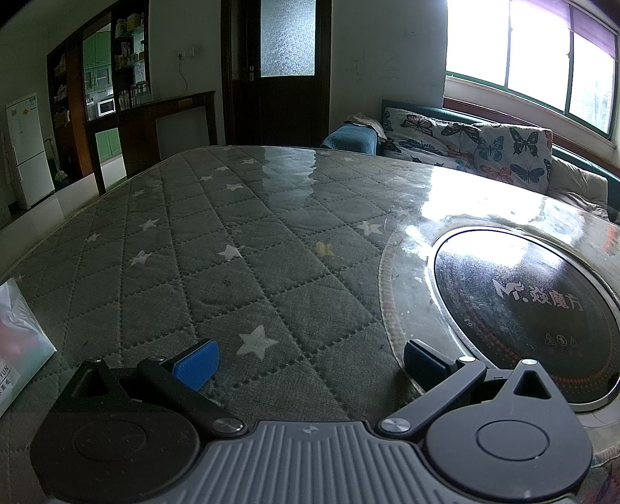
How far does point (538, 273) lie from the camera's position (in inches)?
9.23

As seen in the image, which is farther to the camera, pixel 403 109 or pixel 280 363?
pixel 403 109

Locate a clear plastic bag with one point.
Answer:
[19,341]

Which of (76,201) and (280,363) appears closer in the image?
(280,363)

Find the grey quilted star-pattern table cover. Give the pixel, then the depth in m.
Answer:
(233, 248), 0.249 m

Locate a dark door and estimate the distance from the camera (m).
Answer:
(279, 70), 2.001 m

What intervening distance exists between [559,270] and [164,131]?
9.324 ft

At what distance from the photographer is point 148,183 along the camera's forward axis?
407mm

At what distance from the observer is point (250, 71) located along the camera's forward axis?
197.4 cm

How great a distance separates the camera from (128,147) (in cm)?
236.5

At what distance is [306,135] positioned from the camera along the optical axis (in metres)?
2.122

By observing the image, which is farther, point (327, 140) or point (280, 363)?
point (327, 140)

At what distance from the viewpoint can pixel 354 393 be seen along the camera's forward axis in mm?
143

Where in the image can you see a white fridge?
(27, 151)

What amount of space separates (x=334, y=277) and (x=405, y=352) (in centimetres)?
8.8

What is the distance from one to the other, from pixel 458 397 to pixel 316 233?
8.44 inches

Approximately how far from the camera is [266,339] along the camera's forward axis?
6.77 inches

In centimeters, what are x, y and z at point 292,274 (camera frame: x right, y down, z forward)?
(-1.5, 0.0, 22.2)

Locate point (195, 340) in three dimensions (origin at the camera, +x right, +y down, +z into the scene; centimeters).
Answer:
(-7.3, 4.2, 16.8)

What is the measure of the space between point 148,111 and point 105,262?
1.768 m

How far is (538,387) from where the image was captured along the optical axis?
0.228 feet
